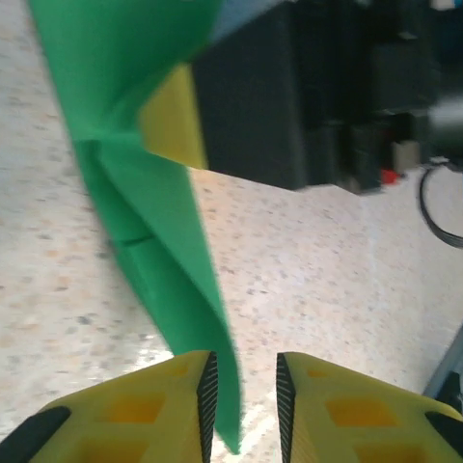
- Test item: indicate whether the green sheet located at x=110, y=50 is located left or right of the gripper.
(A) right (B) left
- B
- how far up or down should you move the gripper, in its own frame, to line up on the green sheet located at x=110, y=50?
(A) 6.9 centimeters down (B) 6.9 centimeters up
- B
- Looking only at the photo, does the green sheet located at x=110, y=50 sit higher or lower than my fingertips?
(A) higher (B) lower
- A
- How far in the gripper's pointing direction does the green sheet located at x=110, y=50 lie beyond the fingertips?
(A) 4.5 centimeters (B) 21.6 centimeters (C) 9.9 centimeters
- C
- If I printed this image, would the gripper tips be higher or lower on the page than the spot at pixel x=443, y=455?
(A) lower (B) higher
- B
